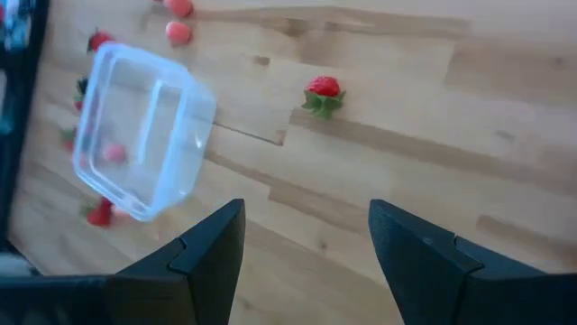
[request] What would you say the width of the strawberry located at (323, 94) is? (in metres) Format: JSON
[reply] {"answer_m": 0.035}
[request] What's the depth of the strawberry located at (323, 94) in this frame? (in metres) Format: JSON
[reply] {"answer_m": 0.270}
